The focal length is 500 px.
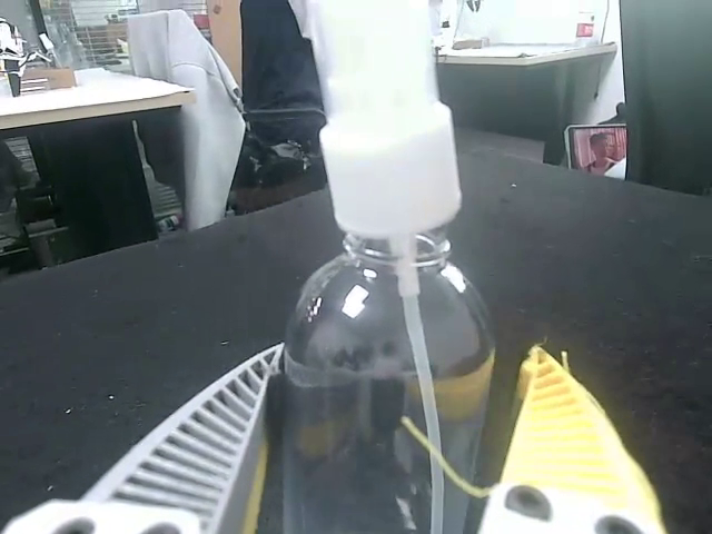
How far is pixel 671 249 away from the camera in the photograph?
0.329m

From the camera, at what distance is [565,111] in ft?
6.108

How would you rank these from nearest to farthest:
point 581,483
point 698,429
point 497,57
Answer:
point 581,483, point 698,429, point 497,57

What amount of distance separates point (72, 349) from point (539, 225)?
0.320 m

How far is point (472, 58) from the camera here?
6.410 ft

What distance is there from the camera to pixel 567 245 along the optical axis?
1.130ft

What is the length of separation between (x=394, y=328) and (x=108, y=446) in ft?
0.540

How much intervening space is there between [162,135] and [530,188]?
4.168ft

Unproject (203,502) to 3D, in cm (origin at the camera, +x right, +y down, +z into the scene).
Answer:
(-2.2, 3.8, 8.1)

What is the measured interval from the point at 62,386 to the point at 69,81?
1.373m

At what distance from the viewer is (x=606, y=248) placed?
1.104 ft

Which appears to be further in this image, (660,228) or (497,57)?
(497,57)

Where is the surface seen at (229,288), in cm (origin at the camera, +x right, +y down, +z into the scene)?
(-7.1, 1.7, 31.6)

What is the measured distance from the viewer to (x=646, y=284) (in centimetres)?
29.3

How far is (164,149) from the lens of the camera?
151.7cm

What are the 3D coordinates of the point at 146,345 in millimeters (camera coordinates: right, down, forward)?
(-104, 45, 267)

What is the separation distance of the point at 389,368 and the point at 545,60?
1.929m

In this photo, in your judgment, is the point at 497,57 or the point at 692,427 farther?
the point at 497,57

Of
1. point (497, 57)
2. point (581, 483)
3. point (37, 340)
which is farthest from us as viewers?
point (497, 57)

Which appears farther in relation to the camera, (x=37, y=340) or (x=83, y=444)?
(x=37, y=340)

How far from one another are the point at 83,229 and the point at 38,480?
4.269 feet

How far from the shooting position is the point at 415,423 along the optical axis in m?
0.099

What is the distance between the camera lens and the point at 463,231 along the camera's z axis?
379 millimetres
